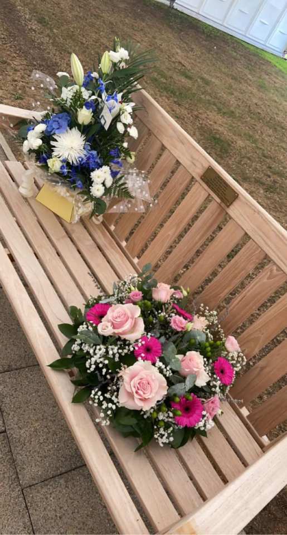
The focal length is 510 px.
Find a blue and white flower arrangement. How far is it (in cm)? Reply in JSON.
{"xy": [90, 126], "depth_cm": 143.7}
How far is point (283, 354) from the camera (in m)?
1.299
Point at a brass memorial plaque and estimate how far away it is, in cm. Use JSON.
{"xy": [219, 186], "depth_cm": 140.6}
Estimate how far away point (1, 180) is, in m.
1.621
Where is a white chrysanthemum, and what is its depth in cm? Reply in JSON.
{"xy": [69, 145], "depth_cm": 138.9}
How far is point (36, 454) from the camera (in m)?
1.396
